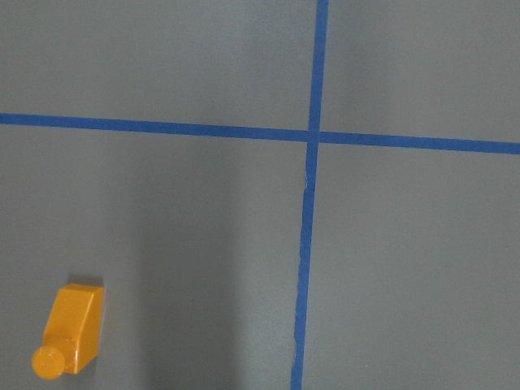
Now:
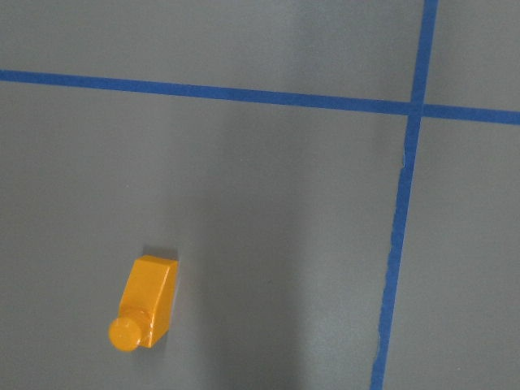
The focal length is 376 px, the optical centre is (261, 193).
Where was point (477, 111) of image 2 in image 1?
[364, 136]
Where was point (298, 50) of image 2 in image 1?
[207, 87]
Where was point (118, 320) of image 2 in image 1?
[41, 349]
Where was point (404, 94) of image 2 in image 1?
[302, 123]
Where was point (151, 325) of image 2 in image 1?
[76, 352]
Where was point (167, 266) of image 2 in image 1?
[92, 293]
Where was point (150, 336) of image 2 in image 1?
[76, 363]
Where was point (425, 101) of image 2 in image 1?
[320, 129]
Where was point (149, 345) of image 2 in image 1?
[74, 372]
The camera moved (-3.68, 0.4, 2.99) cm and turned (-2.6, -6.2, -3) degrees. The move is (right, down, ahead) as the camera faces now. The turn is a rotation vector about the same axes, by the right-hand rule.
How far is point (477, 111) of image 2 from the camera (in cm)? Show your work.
Same point in image 1: (364, 136)
Lens distortion: small
With the camera's turn undone = (364, 136) rotated by (2.6, 6.2, 3) degrees = (414, 123)
Shift in x = 414 - 477 = -63 px
Pixels from centre = 414 - 261 = 153 px
Depth = (focal length * move right - pixels from centre * move ahead) / shift = (376 * (-3.68) - 153 * 2.99) / (-63) = (-1383.68 - 457.47) / (-63) = -1841.15 / (-63) = 29.2 cm
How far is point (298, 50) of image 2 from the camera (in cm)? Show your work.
Same point in image 1: (207, 87)
Lens distortion: small
With the camera's turn undone = (207, 87) rotated by (2.6, 6.2, 3) degrees = (254, 68)
Shift in x = 254 - 298 = -44 px
Pixels from centre = 254 - 261 = -7 px
Depth = (focal length * move right - pixels from centre * move ahead) / shift = (376 * (-3.68) - (-7) * 2.99) / (-44) = (-1383.68 - (-20.93)) / (-44) = -1362.75 / (-44) = 31.0 cm
